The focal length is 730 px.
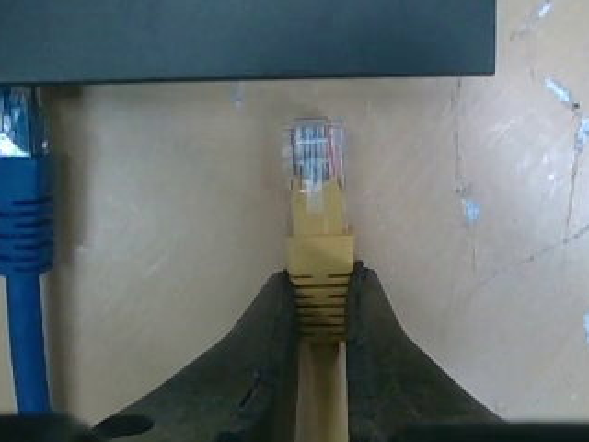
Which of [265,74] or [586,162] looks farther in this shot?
[586,162]

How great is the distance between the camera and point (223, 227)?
0.149 metres

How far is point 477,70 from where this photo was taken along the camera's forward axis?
4.70 inches

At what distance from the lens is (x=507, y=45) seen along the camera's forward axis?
0.466 ft

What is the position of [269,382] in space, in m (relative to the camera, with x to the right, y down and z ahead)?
(-0.003, 0.020, 0.091)

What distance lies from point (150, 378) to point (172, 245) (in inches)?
1.13

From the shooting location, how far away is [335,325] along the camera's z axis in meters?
0.111

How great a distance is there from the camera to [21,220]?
0.135 meters

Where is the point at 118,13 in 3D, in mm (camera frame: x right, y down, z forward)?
(-28, -33, 117)

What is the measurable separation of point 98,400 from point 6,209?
0.152ft

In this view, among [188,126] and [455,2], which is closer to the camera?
[455,2]

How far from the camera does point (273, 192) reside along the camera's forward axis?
0.147 meters

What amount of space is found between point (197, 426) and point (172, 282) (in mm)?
77

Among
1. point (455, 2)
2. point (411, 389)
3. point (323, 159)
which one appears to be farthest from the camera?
point (323, 159)

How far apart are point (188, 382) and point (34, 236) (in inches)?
2.35

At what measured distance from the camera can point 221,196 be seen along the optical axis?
14.7cm

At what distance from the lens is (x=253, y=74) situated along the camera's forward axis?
120 mm

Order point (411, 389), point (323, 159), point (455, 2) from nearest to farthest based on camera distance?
point (411, 389), point (455, 2), point (323, 159)

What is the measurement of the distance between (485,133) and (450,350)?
0.047 m

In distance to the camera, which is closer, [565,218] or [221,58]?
[221,58]

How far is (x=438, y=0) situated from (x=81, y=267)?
0.087m

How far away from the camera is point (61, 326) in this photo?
0.500 feet

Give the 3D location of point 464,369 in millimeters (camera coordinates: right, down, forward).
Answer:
(37, 32, 156)
